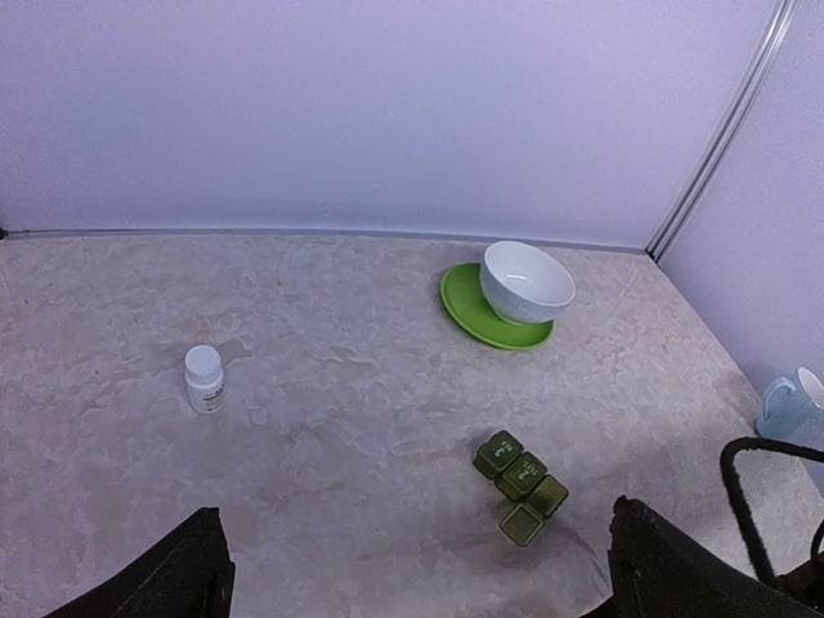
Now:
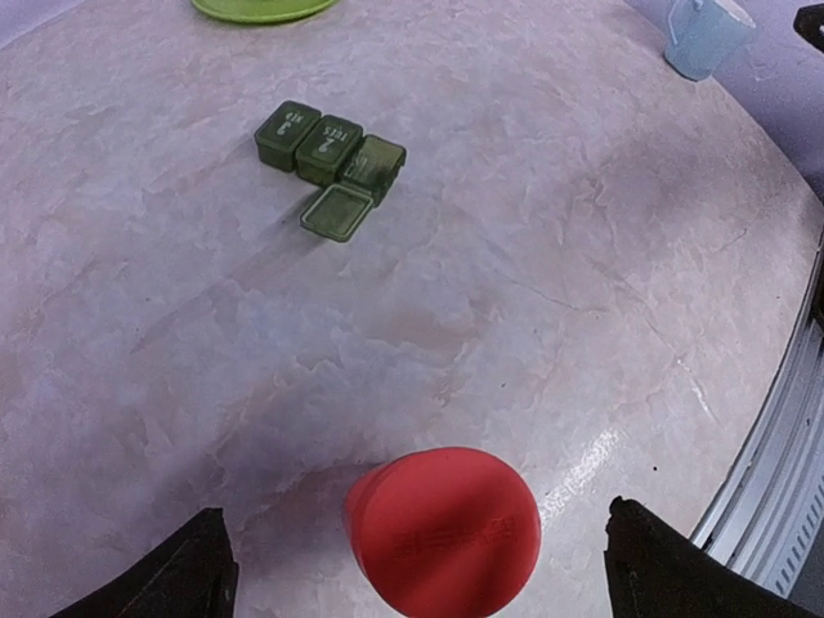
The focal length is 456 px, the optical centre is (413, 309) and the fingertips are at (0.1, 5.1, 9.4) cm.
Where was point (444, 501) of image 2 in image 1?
out of view
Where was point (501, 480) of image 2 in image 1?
out of view
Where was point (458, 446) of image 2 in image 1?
out of view
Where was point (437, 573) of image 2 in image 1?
out of view
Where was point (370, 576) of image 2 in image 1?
out of view
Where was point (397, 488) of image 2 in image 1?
out of view
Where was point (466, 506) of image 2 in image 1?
out of view
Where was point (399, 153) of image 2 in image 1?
[564, 494]
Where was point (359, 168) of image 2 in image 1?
[538, 496]
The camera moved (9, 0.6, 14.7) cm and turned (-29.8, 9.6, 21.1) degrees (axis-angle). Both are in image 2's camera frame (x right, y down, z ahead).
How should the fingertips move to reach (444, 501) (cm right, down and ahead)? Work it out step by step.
Same point in image 1: out of view, so can't triangulate
Estimated depth ≈ 11.3 cm
Right of the camera ≈ 0.8 cm
Down from the camera ≈ 5.1 cm
From the fingertips = (right, down, depth) - fingertips = (0.8, 5.1, 11.3) - (0.1, 5.1, 9.4) = (0.7, 0.0, 1.9) cm
Would closing now pinch that exact spot? no
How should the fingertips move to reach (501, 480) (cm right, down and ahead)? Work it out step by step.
Same point in image 1: out of view, so can't triangulate
Estimated depth ≈ 11.8 cm
Right of the camera ≈ 2.4 cm
Down from the camera ≈ 4.7 cm
From the fingertips = (right, down, depth) - fingertips = (2.4, 4.7, 11.8) - (0.1, 5.1, 9.4) = (2.3, -0.4, 2.4) cm
Would closing now pinch that exact spot? no
